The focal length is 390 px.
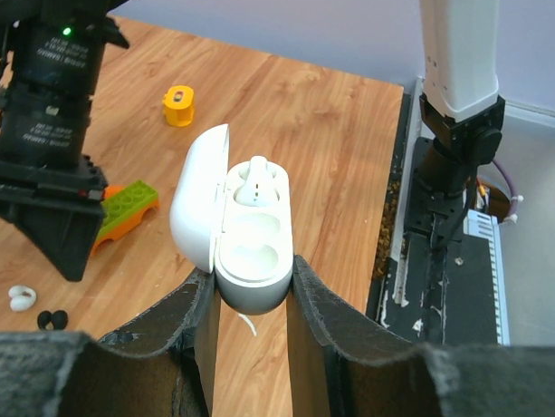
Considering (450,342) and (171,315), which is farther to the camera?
(450,342)

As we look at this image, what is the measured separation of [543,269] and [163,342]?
0.532 m

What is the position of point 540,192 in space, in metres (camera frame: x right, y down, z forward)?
(0.378, -0.023, 0.578)

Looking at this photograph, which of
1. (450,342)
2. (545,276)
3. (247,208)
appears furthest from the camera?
(545,276)

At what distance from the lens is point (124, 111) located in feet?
1.929

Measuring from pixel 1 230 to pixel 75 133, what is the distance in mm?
221

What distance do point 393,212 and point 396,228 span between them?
0.029 m

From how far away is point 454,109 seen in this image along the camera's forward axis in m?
0.417

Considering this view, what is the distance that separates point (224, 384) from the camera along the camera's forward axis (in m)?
0.339

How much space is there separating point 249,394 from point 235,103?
45.0 centimetres

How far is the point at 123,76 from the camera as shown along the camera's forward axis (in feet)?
2.144

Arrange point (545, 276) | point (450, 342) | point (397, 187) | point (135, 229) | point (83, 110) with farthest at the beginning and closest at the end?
point (397, 187), point (545, 276), point (135, 229), point (450, 342), point (83, 110)

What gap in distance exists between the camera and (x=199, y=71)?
696 millimetres

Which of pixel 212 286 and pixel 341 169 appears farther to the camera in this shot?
pixel 341 169

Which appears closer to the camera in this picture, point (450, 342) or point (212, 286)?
point (212, 286)

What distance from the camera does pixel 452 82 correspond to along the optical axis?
1.290ft

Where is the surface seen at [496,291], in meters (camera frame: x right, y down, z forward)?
(0.243, 0.092, 0.443)

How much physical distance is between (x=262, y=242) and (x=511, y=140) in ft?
2.235

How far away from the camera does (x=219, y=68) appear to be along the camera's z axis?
2.321ft

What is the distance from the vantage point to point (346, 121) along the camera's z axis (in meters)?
0.639

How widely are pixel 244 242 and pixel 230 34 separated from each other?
2.588ft

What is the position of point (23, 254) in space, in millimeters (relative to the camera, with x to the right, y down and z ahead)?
(-270, 48, 398)

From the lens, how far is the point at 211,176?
0.382ft
